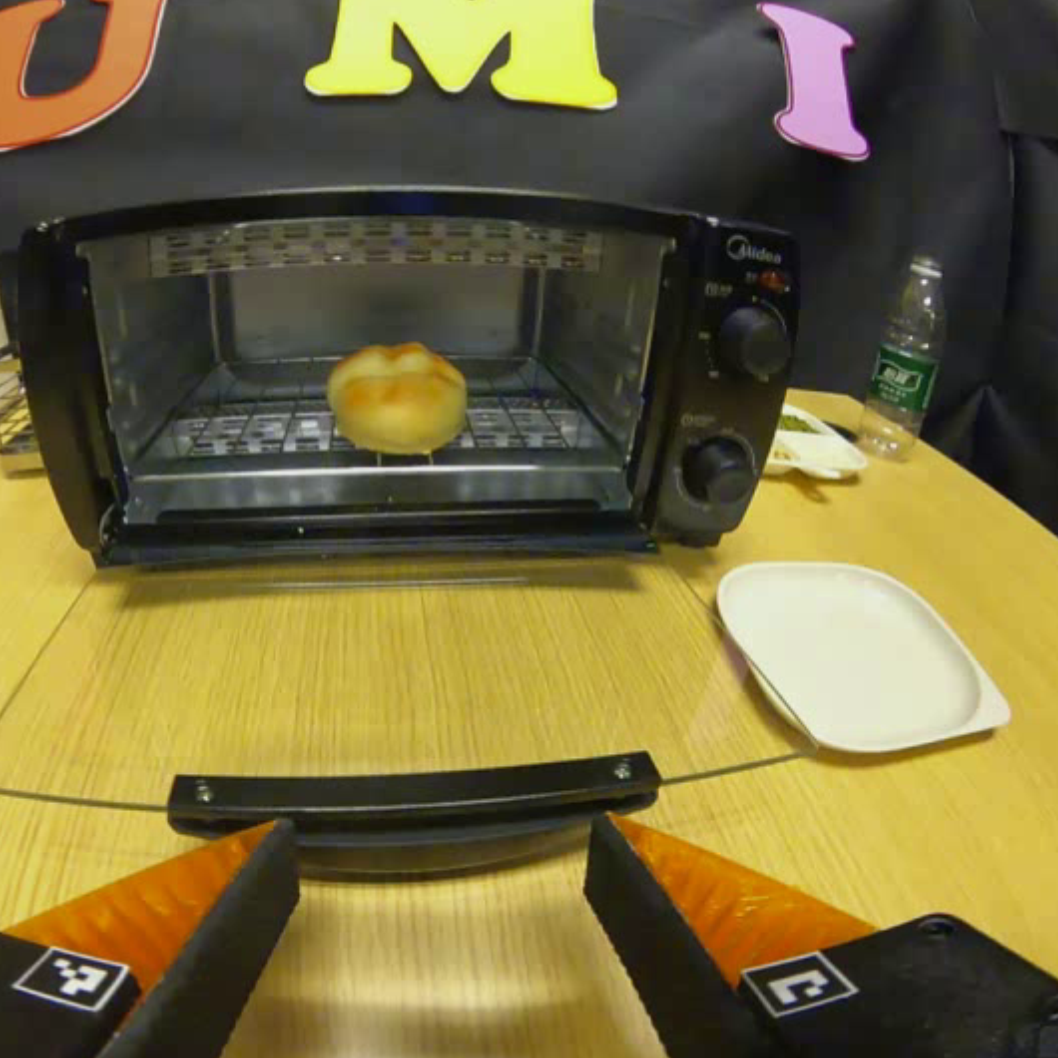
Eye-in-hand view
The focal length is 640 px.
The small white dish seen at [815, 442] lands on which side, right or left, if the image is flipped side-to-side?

Left

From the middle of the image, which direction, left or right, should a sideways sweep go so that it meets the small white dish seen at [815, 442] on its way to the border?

Right

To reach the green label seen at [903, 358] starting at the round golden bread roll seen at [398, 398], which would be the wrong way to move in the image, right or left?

Left

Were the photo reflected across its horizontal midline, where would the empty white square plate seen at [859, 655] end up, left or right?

Right

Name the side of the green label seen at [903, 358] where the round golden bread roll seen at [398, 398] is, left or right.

Left

